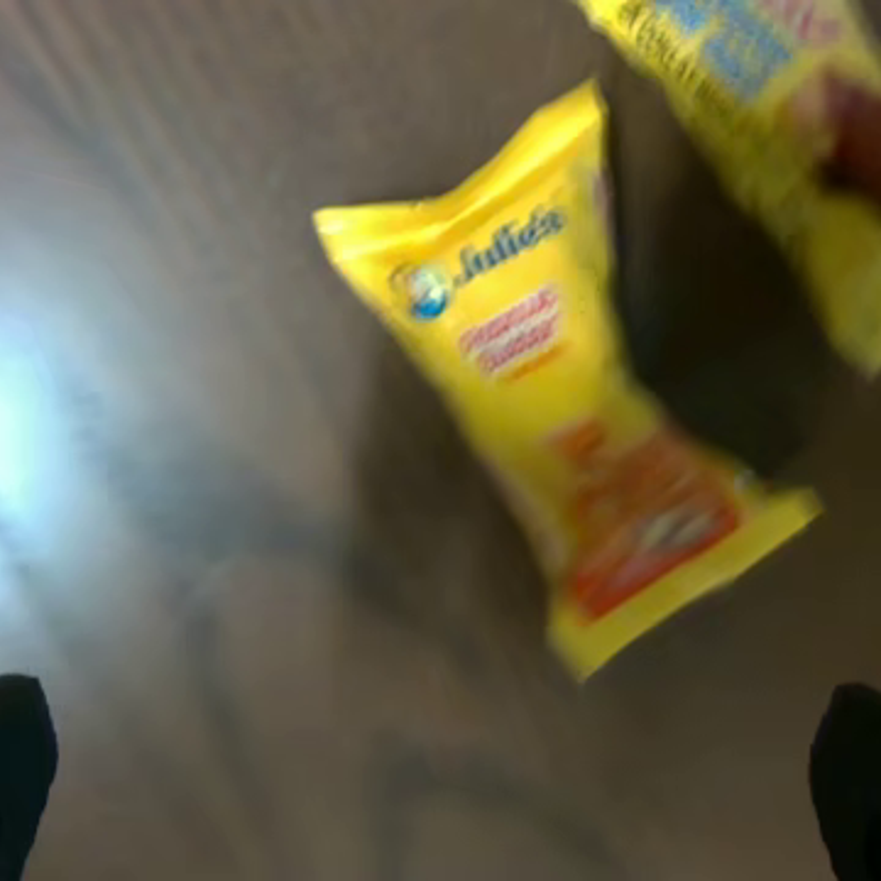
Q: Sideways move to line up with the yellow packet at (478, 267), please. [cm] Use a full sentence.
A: Measured left/right from the fingertips, the yellow packet at (478, 267) sits 1.1 centimeters right.
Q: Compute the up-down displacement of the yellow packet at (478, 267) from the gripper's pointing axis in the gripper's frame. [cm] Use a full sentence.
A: In the eye-in-hand camera, the up/down gap between the gripper's aim and the yellow packet at (478, 267) is 3.3 centimeters up.
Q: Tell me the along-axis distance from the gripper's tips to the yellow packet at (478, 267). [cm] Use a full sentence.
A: The fingertips would draw level with the yellow packet at (478, 267) after a forward move of 9.0 centimeters.
